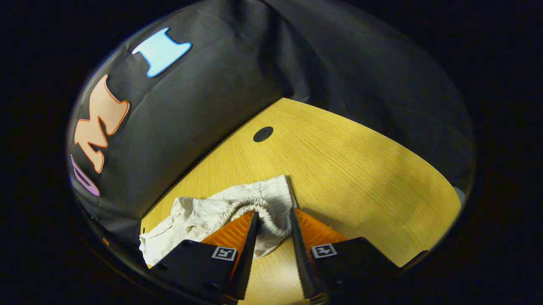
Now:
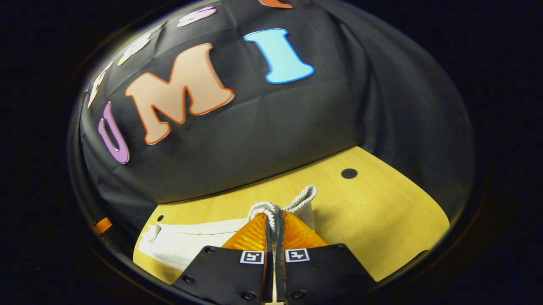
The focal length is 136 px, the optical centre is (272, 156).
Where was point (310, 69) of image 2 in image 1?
[187, 45]
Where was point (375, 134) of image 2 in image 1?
[305, 78]
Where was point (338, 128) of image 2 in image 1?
[238, 86]
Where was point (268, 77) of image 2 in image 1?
[149, 73]
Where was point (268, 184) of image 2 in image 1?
[191, 172]
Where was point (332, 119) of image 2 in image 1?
[226, 79]
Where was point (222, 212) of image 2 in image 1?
[165, 210]
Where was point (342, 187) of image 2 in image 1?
[248, 155]
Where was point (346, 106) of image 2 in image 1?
[240, 59]
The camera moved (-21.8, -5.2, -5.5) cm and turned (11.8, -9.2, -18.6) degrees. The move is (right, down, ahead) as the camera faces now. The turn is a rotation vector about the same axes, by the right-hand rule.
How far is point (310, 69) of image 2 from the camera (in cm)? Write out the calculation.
Same point in image 1: (187, 45)
Lens distortion: too large to triangulate
Estimated depth ~ 35.5 cm
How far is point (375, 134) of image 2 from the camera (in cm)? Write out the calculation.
Same point in image 1: (305, 78)
Lens distortion: too large to triangulate
Estimated depth ~ 49.7 cm
